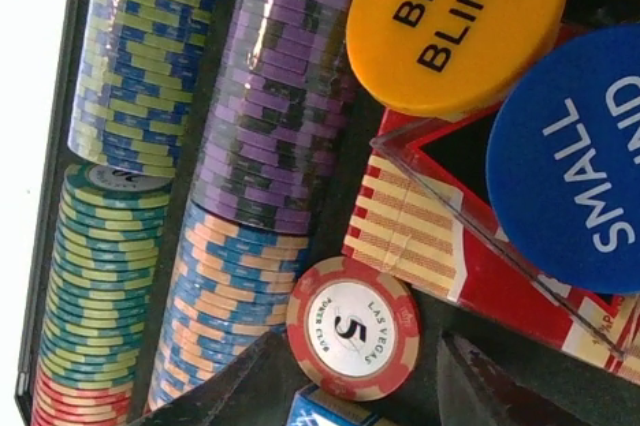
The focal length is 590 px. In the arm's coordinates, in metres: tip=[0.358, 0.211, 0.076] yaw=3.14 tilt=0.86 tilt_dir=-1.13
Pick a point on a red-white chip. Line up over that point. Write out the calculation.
Red-white chip: pixel (352, 311)
Where the gripper would land: (363, 342)
Offset right in the picture ≈ -0.003 m
Offset up in the picture ≈ 0.007 m
Picture right, in the arm's axes = (cos(yaw), sin(yaw)) = (cos(3.14), sin(3.14)) = (-1.000, 0.002)
Picture up, in the arm's axes = (-sin(yaw), cos(yaw)) = (-0.002, -1.000)
Move = offset right × picture right + offset up × picture up = -0.003 × (-1.000, 0.002) + 0.007 × (-0.002, -1.000) = (0.003, -0.007) m
New position = tip + move = (0.358, 0.211) + (0.003, -0.007) = (0.361, 0.204) m
Length of the move = √(0.003² + (-0.007)²) = 0.008 m
Lined up already (within 0.02 m)? 0.008 < 0.02, so yes
